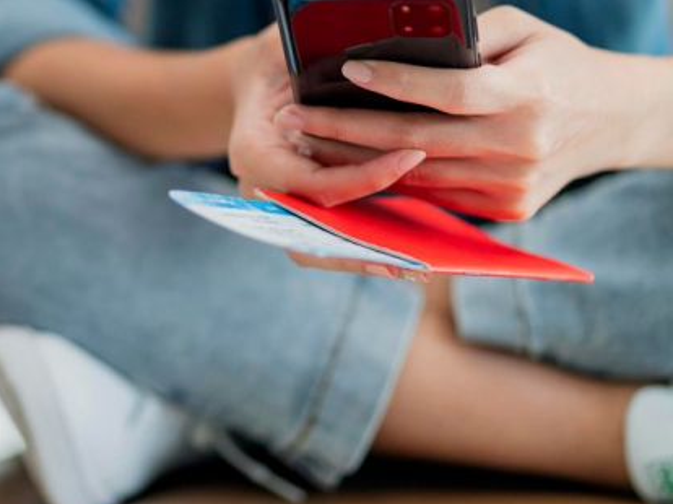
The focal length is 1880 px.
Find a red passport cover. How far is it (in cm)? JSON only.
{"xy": [428, 236], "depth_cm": 75.8}
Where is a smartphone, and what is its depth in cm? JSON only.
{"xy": [371, 30], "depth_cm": 69.7}
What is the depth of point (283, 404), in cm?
89.8
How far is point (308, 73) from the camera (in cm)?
72.5
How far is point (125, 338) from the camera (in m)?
0.917
